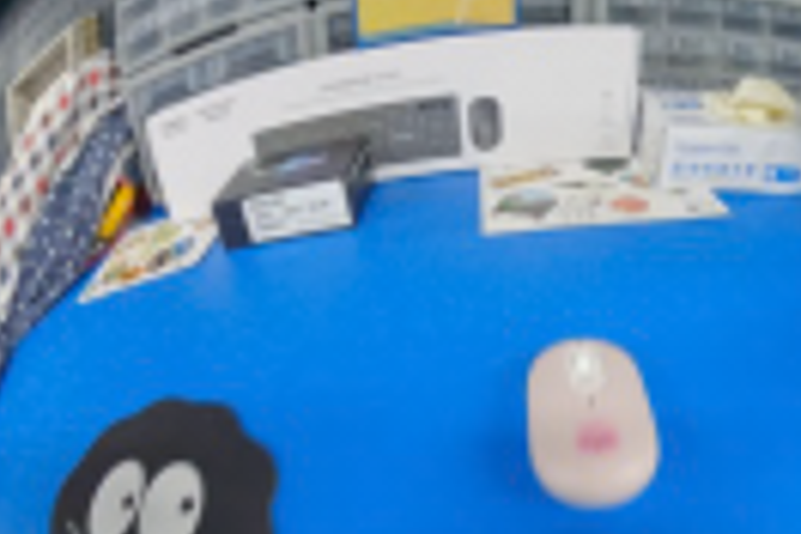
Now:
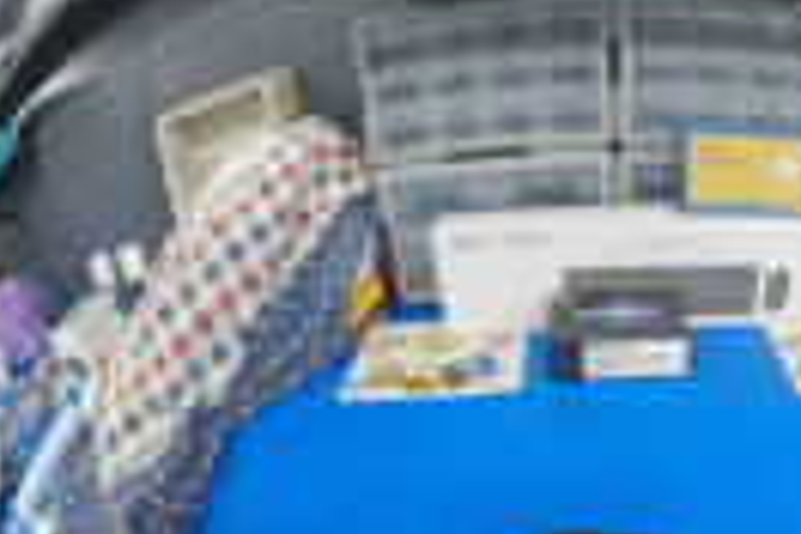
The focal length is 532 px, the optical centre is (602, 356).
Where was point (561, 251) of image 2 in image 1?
[248, 115]
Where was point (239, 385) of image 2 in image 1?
[18, 302]
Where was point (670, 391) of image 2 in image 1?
[339, 245]
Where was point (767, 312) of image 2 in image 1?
[479, 151]
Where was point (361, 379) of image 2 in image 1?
[99, 279]
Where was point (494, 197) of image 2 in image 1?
[209, 79]
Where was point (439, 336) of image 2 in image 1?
[166, 228]
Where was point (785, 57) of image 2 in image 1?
out of view
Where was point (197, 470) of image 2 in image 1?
out of view
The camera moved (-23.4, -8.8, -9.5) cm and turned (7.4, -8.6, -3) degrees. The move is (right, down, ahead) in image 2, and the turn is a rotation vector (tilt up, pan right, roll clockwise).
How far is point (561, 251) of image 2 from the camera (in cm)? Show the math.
Same point in image 1: (248, 115)
Lens distortion: too large to triangulate
Depth by eye ≈ 57.5 cm
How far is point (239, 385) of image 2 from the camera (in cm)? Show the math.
Same point in image 1: (18, 302)
Lens distortion: too large to triangulate
Depth by eye ≈ 50.0 cm
